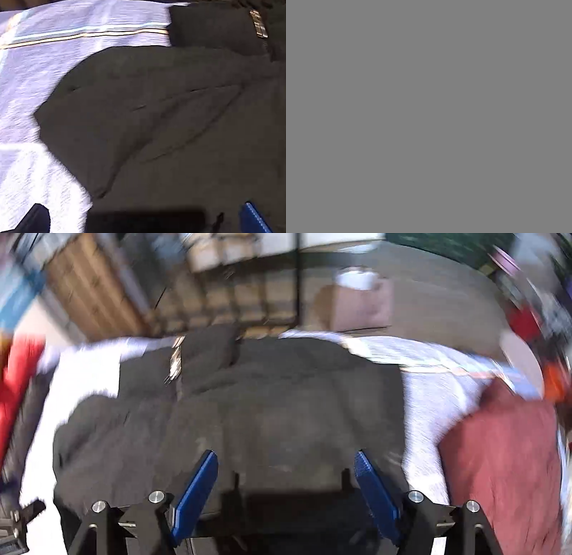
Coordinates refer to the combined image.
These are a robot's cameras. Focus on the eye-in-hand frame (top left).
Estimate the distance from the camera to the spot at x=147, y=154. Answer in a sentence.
Along the camera's viewing axis, the spot at x=147, y=154 is 22.1 cm out.

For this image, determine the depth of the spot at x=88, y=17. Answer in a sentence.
The range from the camera to the spot at x=88, y=17 is 34.6 cm.

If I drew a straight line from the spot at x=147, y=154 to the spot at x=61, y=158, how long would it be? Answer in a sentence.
The real-world distance between the spot at x=147, y=154 and the spot at x=61, y=158 is approximately 8.4 cm.

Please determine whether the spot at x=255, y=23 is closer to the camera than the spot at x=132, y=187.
No.

